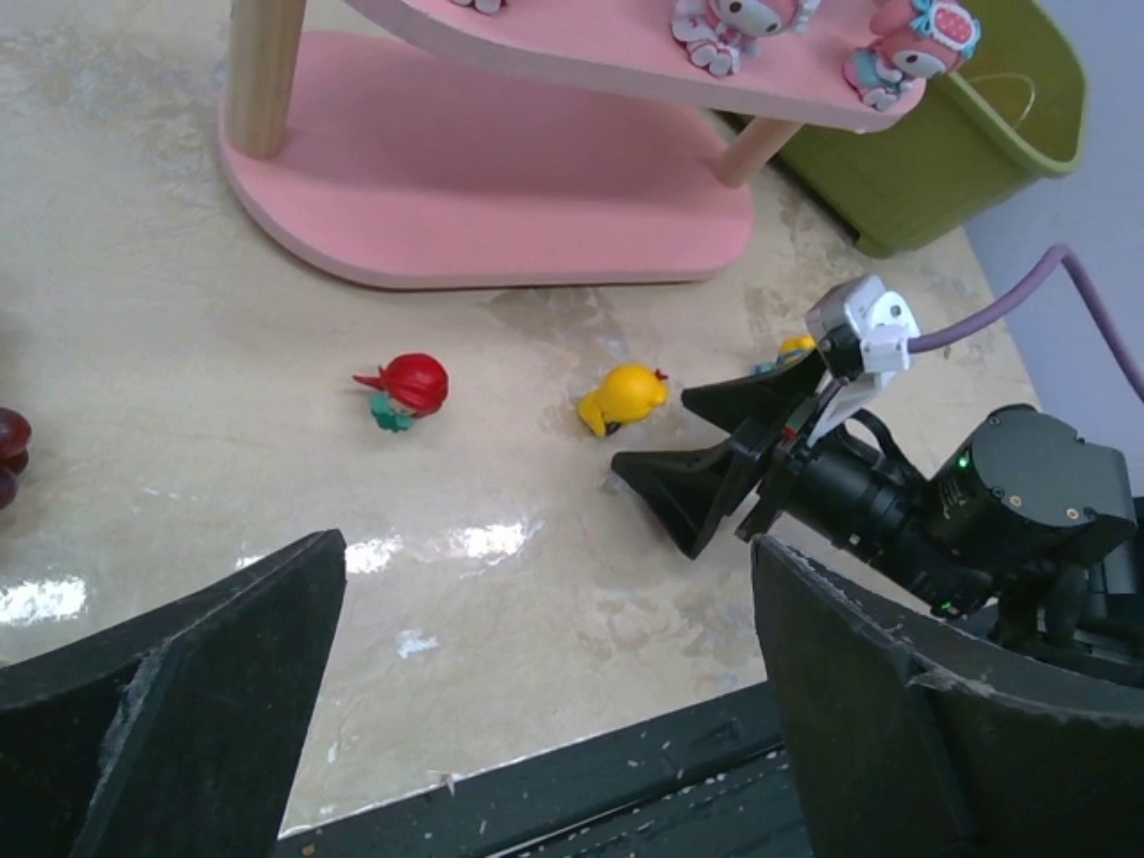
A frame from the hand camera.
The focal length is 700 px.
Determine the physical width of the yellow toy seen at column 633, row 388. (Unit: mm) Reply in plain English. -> Close to 32 millimeters.
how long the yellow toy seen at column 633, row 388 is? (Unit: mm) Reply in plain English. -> around 55 millimeters
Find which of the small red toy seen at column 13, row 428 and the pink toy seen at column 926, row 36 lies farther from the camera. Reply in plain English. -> The pink toy is farther.
